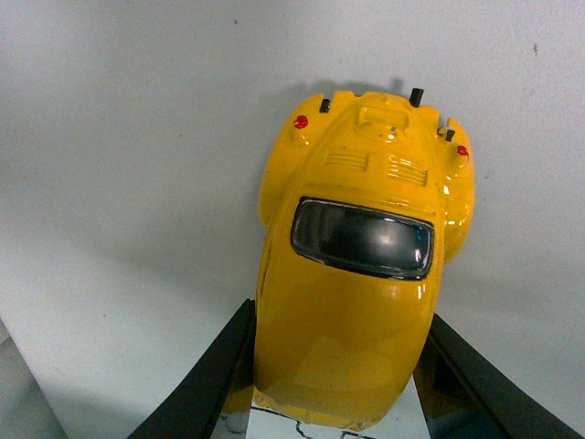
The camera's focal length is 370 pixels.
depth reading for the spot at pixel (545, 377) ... 11.2 cm
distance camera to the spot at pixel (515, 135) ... 7.9 cm
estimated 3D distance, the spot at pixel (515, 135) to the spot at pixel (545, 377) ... 8.0 cm
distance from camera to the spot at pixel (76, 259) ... 13.8 cm
